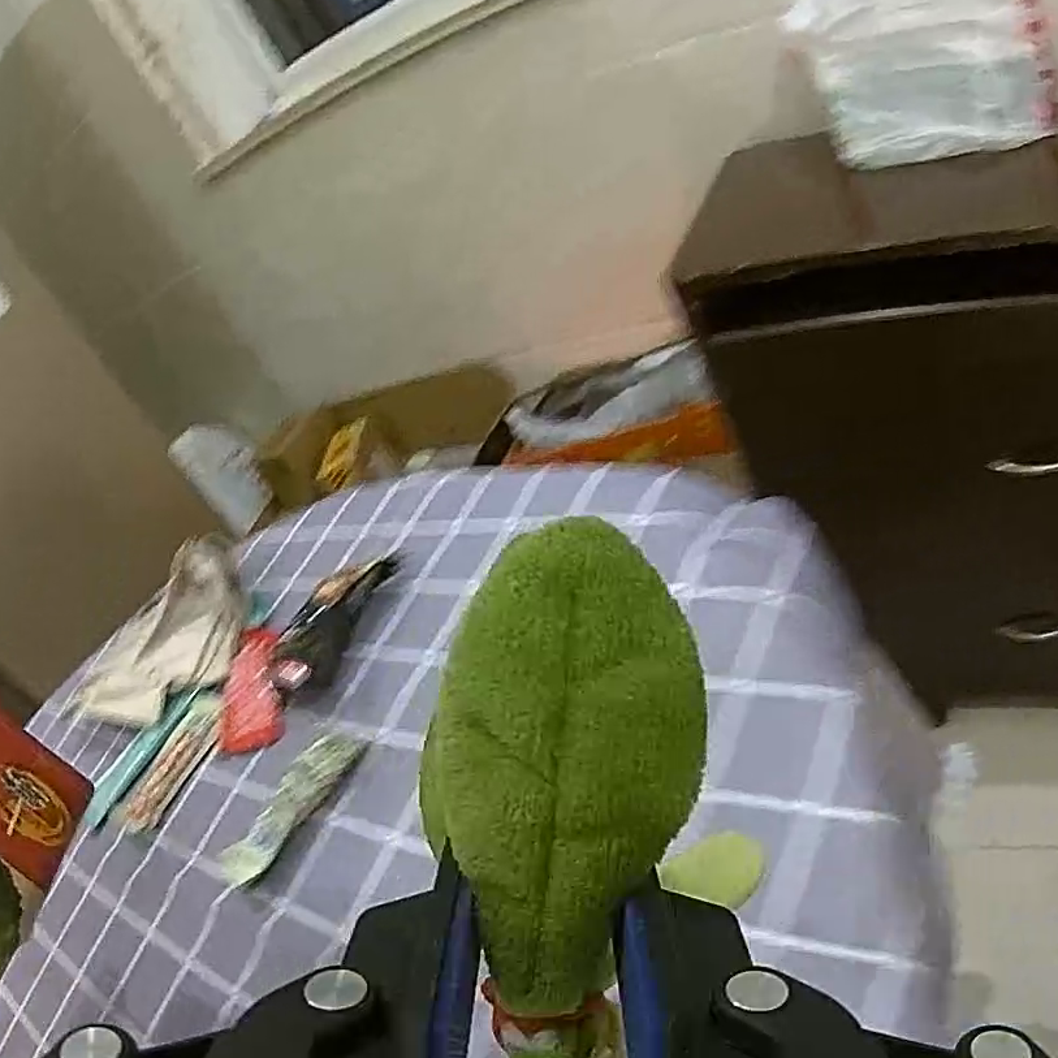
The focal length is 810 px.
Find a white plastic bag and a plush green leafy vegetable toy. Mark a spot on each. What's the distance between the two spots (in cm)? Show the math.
White plastic bag: pixel (922, 48), depth ≈ 52.8 cm
Plush green leafy vegetable toy: pixel (560, 765), depth ≈ 9.6 cm
Offset across the image ≈ 65.2 cm
Depth offset = 52.8 − 9.6 = 43.2 cm
Distance = √(offset across the image² + depth offset²) = √(65.2² + 43.2²) = 78.2 cm
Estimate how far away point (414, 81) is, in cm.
91.7
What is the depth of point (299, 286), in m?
1.28
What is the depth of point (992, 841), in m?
0.82
